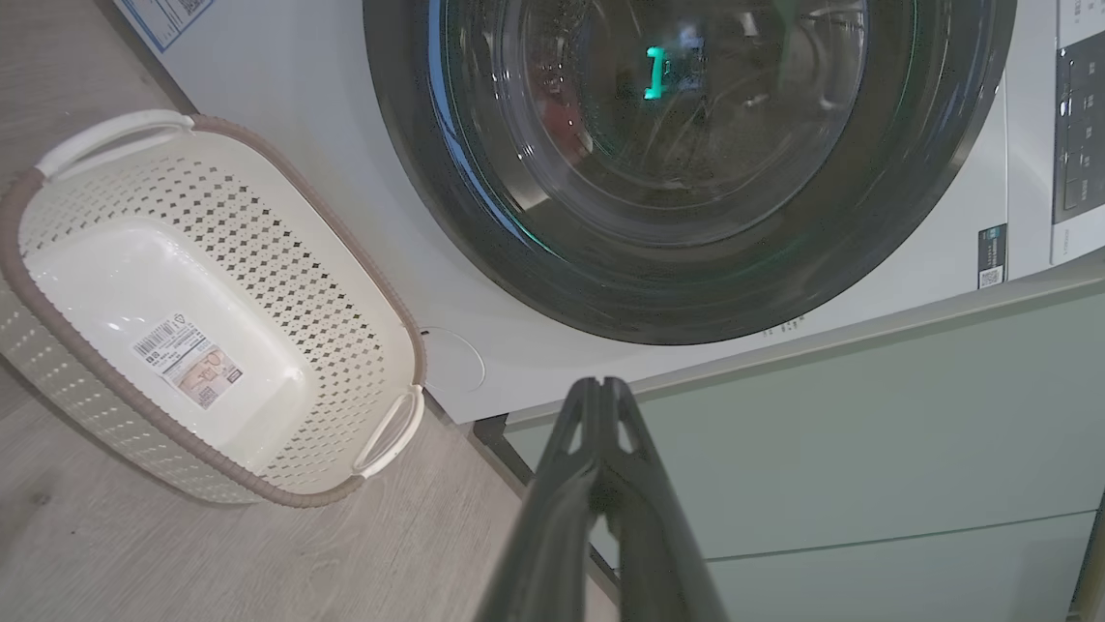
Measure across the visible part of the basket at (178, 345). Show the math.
True size ≈ 24.9 cm
Endpoints: (91, 433), (320, 204)
Apparent size = √((320 - 91)² + (433 - 204)²) = 324 px
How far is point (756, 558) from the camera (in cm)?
81.6
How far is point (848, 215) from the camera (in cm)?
40.7
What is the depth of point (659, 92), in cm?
41.7
